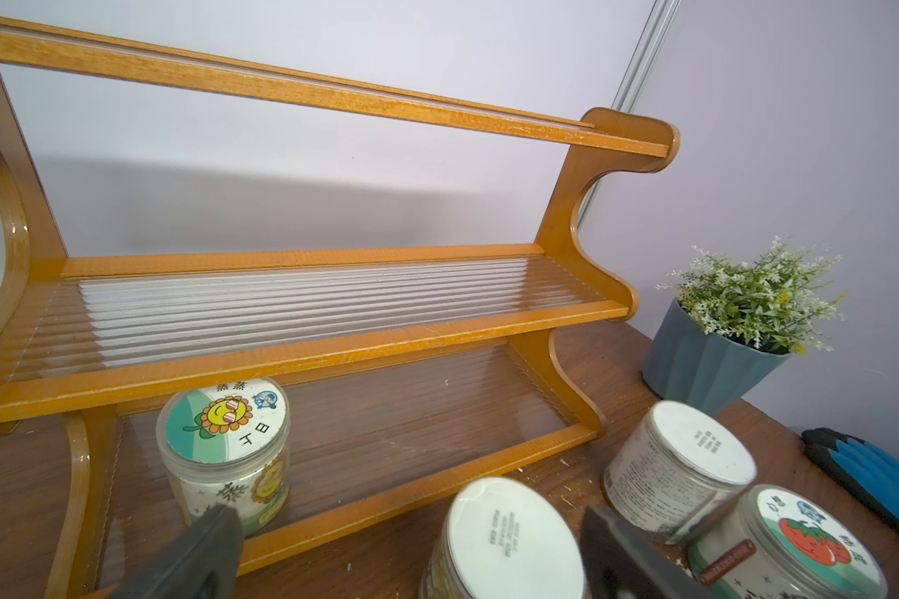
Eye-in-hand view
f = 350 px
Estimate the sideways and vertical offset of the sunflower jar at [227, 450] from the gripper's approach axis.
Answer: 113 mm left and 87 mm down.
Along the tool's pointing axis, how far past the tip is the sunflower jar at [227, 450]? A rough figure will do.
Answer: 102 mm.
